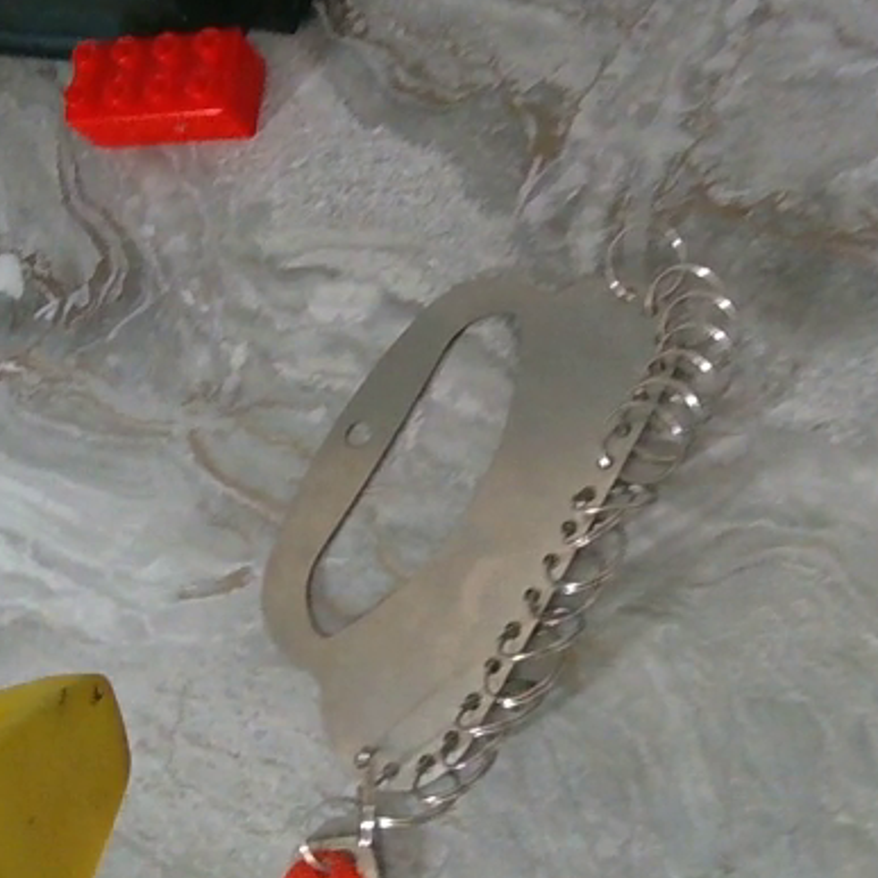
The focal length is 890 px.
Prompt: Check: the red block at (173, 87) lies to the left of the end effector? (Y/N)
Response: Y.

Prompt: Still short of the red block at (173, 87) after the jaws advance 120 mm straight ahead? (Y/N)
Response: Y.

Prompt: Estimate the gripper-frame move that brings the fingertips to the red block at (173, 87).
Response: Left: 128 mm / up: 34 mm / forward: 243 mm.

